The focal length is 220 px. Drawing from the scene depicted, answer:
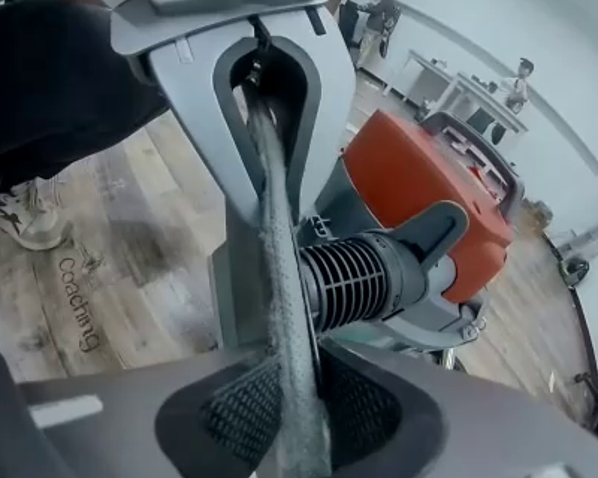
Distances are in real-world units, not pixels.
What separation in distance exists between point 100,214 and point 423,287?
665 millimetres

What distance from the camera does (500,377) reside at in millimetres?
633

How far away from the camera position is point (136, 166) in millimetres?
576

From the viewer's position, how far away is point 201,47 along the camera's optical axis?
0.08m

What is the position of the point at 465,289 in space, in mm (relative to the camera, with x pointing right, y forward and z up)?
(163, 188, -51)

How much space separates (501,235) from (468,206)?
0.176 ft

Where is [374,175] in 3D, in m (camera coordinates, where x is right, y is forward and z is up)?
(0.073, 0.207, 0.062)

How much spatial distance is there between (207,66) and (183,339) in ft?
1.51

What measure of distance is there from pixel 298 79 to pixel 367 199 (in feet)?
0.44

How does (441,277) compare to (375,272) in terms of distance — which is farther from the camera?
(441,277)

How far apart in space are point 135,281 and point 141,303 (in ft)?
0.17

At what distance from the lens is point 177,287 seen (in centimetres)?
45.3

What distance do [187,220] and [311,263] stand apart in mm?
522

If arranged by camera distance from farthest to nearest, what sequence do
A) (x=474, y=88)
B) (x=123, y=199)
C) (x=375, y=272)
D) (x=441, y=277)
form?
(x=474, y=88), (x=123, y=199), (x=441, y=277), (x=375, y=272)

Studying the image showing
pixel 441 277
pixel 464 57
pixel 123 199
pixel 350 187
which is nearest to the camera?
pixel 441 277

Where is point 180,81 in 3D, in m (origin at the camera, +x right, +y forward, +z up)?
(-0.055, 0.083, 0.071)

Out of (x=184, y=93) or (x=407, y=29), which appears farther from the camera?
(x=407, y=29)

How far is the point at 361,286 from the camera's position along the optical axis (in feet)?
0.42

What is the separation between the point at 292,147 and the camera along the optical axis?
0.11 metres

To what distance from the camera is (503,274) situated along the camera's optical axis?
1.15 m

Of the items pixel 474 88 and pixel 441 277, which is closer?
pixel 441 277

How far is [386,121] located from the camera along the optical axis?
198 millimetres

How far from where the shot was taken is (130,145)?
60.8 centimetres
